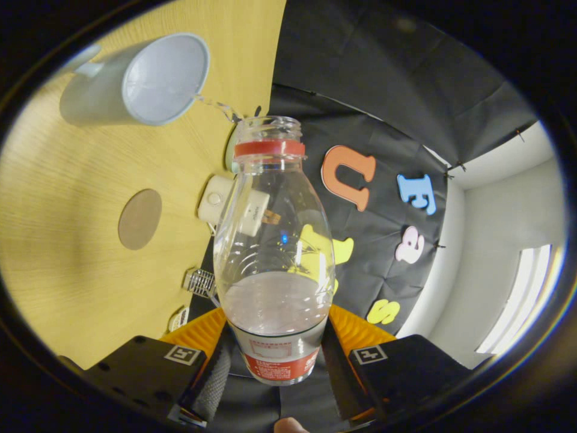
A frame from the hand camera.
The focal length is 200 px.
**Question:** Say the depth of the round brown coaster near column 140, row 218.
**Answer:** 22.2 centimeters

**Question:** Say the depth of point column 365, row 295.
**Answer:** 95.2 centimeters

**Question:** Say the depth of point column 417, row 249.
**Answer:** 107.4 centimeters

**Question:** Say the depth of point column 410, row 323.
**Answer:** 116.2 centimeters

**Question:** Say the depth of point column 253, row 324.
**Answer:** 8.5 centimeters

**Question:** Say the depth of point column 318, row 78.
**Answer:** 75.9 centimeters

